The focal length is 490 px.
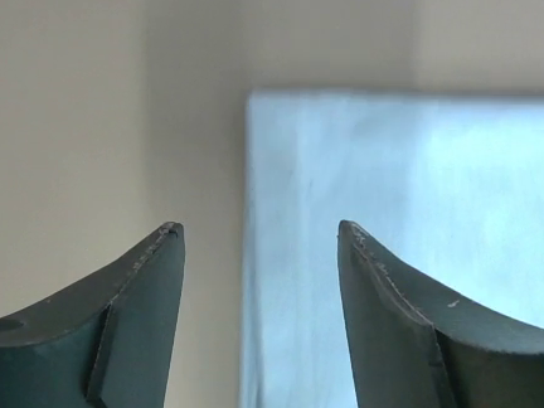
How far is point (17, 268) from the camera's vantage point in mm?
223

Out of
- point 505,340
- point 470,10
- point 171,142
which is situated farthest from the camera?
point 171,142

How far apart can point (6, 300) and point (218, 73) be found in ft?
0.475

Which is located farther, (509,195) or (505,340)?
(509,195)

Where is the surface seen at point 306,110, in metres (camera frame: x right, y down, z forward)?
(0.014, -0.037, 0.194)

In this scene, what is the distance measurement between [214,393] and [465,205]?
13.7 cm

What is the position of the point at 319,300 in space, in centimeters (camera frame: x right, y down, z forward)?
(2.0, 4.0, 21.2)

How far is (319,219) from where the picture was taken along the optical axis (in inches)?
8.07

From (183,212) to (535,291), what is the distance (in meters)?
0.147

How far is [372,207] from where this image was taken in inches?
7.94

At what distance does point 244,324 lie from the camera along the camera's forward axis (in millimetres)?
218

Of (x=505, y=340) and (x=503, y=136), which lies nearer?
(x=505, y=340)

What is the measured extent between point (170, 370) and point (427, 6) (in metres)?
0.188

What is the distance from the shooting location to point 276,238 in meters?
0.208

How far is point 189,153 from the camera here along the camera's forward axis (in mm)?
203

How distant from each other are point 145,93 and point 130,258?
107 millimetres

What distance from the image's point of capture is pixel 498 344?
0.062 m

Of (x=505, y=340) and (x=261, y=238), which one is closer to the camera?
(x=505, y=340)

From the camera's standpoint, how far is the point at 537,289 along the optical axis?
202 mm

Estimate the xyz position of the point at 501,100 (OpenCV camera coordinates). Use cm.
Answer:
(8.7, -3.9, 18.6)

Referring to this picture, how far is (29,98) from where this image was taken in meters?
0.204

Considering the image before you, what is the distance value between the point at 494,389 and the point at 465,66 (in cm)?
15.9

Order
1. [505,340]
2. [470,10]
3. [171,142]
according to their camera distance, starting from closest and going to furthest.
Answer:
[505,340] < [470,10] < [171,142]
